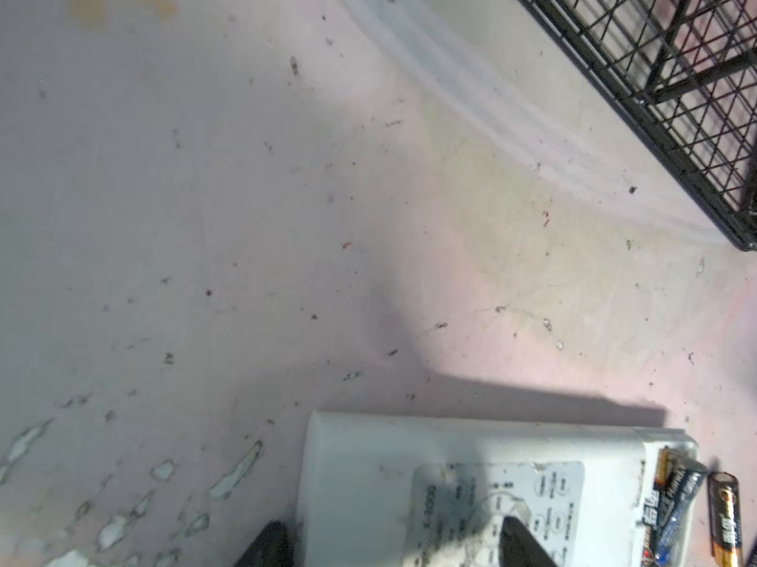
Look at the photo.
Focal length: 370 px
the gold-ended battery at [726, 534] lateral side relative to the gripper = Right.
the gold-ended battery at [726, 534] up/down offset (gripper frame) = 73 mm down.
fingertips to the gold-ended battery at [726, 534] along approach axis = 49 mm.
